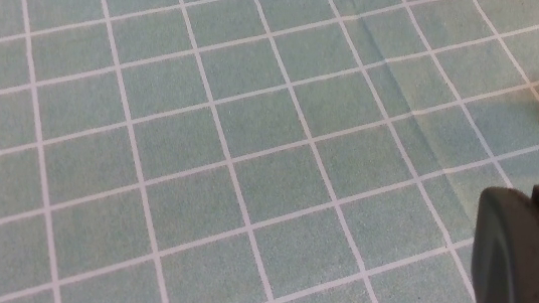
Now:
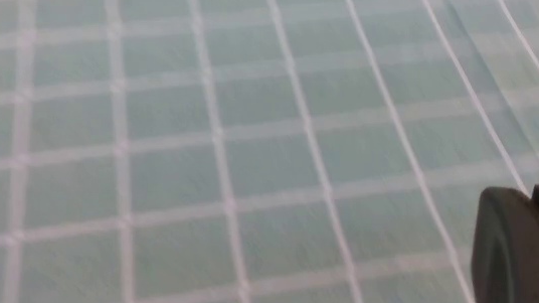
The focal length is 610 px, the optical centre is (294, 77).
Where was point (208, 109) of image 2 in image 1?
[133, 153]
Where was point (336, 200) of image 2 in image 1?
[255, 231]
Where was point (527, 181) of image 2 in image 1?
[433, 198]
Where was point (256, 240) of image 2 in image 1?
[183, 281]
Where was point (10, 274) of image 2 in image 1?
out of view
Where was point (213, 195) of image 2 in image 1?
[140, 242]
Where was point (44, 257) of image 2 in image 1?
out of view
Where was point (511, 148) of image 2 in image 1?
[419, 166]
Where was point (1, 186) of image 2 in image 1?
out of view
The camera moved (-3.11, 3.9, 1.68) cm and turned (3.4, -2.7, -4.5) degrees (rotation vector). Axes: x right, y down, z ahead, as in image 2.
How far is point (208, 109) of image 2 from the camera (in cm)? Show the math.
Same point in image 1: (133, 153)
Lens distortion: small
Corrected for the turn = (133, 153) rotated by (-3.4, 2.7, 4.5) degrees = (155, 177)
Parallax in y = 177 − 109 = 68 px
Pixels from centre = 177 − 77 = 100 px
Depth = (focal length × move down − pixels from centre × move ahead) / parallax = (610 × 3.9 − 100 × 1.68) / 68 = (2379 − 168) / 68 = 2211 / 68 = 32.5 cm
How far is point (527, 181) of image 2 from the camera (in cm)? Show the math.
Same point in image 1: (433, 198)
Lens distortion: small
Corrected for the turn = (433, 198) rotated by (-3.4, 2.7, 4.5) degrees = (454, 250)
Parallax in x = 454 − 527 = -73 px
Pixels from centre = 454 − 294 = 160 px
Depth = (focal length × move right − pixels from centre × move ahead) / parallax = (610 × (-3.11) − 160 × 1.68) / (-73) = (-1897.1 − 268.8) / (-73) = -2165.9 / (-73) = 29.7 cm
